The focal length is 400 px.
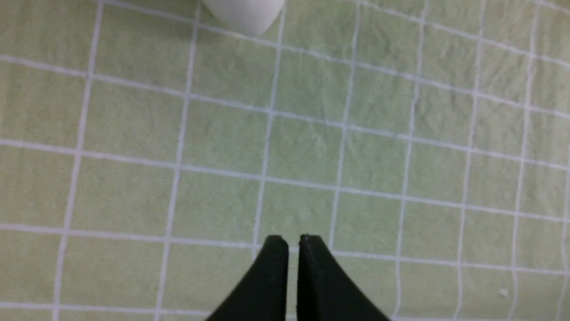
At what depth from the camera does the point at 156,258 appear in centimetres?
21.0

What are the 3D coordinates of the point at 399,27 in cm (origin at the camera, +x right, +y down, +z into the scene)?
(7.3, -9.0, 26.3)

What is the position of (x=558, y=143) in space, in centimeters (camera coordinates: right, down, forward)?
(20.7, -1.7, 30.8)

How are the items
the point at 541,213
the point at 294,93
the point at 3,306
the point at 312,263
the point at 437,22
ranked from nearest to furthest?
1. the point at 312,263
2. the point at 3,306
3. the point at 294,93
4. the point at 437,22
5. the point at 541,213

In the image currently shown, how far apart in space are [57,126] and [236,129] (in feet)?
0.289

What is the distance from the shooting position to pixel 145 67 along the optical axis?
8.28 inches

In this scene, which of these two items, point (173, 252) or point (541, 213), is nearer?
point (173, 252)

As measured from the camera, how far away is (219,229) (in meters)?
0.221

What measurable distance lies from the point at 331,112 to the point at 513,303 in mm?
194

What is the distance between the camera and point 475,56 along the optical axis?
0.283 metres

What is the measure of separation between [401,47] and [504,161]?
0.371 ft

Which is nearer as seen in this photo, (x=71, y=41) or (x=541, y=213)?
(x=71, y=41)

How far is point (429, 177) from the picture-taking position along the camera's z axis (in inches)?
10.55

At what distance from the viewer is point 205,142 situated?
0.220 metres

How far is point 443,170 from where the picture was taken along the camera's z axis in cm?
27.2

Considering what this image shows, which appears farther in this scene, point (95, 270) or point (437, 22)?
point (437, 22)

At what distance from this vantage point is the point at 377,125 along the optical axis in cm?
25.6

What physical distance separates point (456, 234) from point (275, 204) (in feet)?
0.429

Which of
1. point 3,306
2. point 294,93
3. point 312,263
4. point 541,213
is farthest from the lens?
point 541,213

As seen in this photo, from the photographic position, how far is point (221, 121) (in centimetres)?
22.3

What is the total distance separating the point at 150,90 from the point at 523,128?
259 mm

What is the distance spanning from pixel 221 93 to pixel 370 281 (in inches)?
5.74

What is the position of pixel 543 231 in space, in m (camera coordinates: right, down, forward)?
(0.191, 0.049, 0.301)
